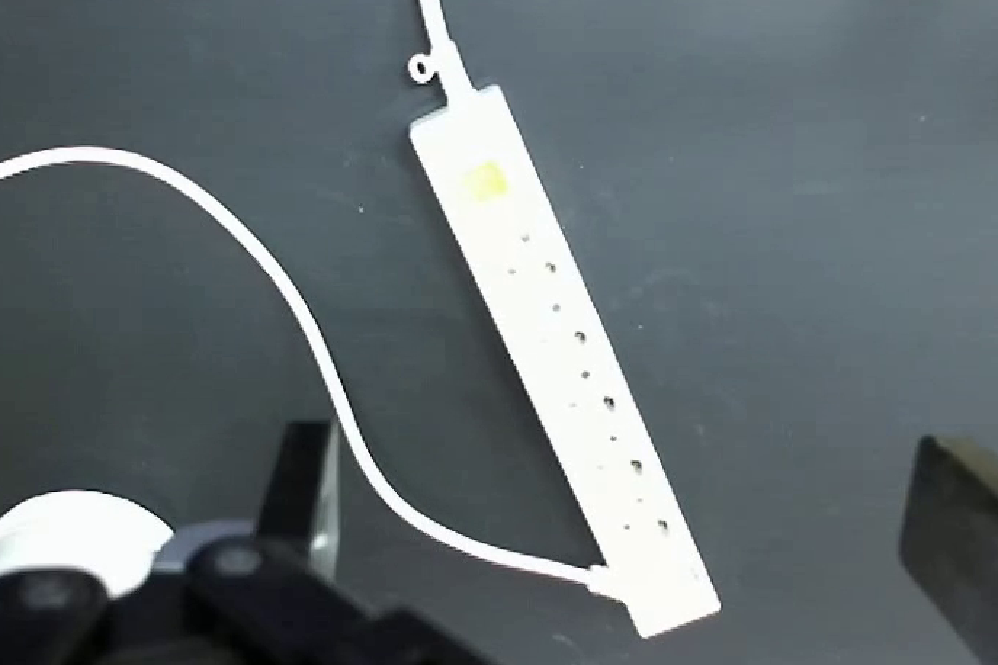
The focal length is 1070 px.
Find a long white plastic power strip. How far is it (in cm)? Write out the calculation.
Pixel: (469, 144)
Opposite edges: (522, 383), (609, 346)
Span in pixels = √((609 - 522)² + (383 - 346)²) = 95 px
Physical span ≈ 5.1 cm
Depth = focal length × physical span / span in pixels = 1070 × 5.1 / 95 = 57.4 cm
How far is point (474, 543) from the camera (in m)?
0.641
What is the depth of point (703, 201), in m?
0.575
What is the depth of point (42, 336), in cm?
60.0
